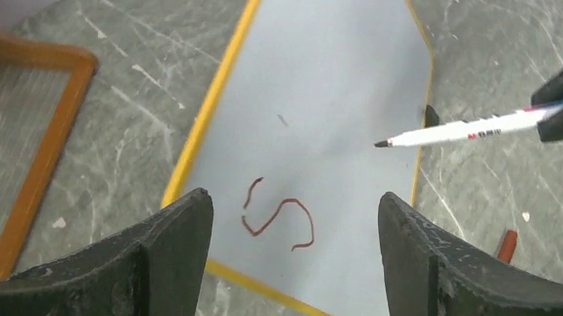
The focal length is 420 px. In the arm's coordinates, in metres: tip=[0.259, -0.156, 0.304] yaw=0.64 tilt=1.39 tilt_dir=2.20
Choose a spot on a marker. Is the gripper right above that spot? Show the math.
Marker: at (521, 120)
Where the gripper would land: (286, 280)
Error right in the picture ~ 0.105 m
Error up in the picture ~ 0.050 m
Picture right, in the arm's axes = (cos(yaw), sin(yaw)) = (cos(0.64), sin(0.64)) = (0.802, 0.597)
Picture up, in the arm's axes = (-sin(yaw), cos(yaw)) = (-0.597, 0.802)
Move = error right * picture right + error up * picture up = 0.105 * (0.802, 0.597) + 0.050 * (-0.597, 0.802) = (0.054, 0.103) m
New position = tip + move = (0.259, -0.156) + (0.054, 0.103) = (0.313, -0.053) m
Distance to move = sqrt(0.054**2 + 0.103**2) = 0.116 m
Lined up (within 0.02 m)? 0.116 >= 0.02, so no
